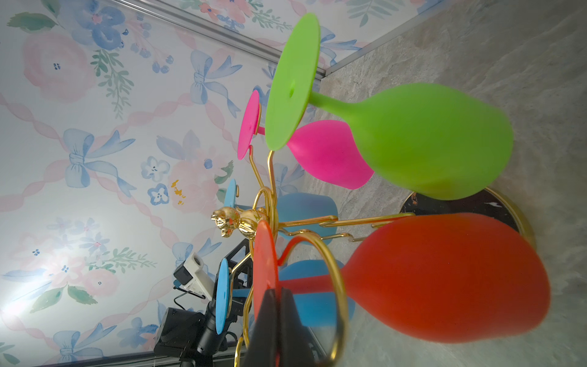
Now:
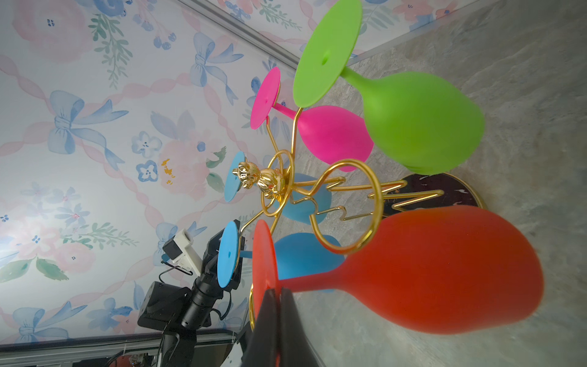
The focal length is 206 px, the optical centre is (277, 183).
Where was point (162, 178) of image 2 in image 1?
[173, 200]
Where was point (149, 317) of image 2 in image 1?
[164, 345]
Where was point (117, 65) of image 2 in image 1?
[120, 96]
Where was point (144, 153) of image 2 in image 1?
[154, 177]
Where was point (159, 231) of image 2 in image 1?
[176, 251]
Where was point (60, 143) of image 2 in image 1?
[76, 178]
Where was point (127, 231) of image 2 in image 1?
[145, 253]
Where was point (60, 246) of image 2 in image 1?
[87, 273]
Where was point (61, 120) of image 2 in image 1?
[75, 156]
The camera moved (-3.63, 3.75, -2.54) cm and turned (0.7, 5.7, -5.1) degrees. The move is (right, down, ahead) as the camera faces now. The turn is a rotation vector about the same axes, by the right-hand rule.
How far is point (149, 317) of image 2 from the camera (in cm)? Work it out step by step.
Match in image 1: (164, 345)
Lens distortion: small, but non-square pixels can throw off triangulation
Estimated depth ≈ 37.7 cm
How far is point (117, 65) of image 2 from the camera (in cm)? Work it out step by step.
Match in image 1: (120, 96)
Lens distortion: small, but non-square pixels can throw off triangulation
Estimated depth ≈ 54.4 cm
